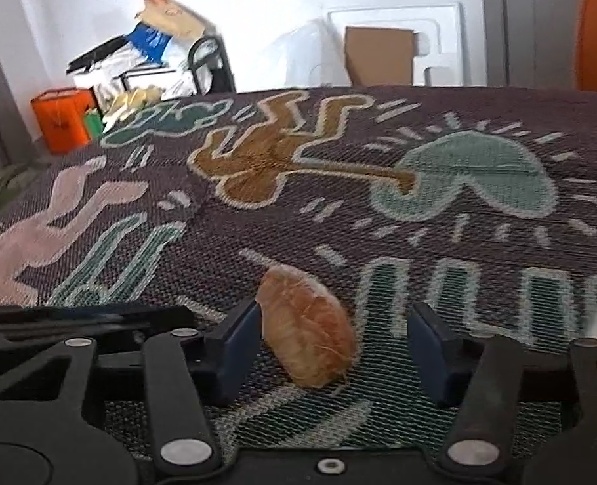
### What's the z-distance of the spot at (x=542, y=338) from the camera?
approximately 19.0 cm

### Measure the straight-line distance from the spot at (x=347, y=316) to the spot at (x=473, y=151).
approximately 15.8 cm

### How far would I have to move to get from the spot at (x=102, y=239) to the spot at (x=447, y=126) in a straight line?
approximately 26.6 cm

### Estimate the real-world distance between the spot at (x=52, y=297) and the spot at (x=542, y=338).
approximately 27.5 cm

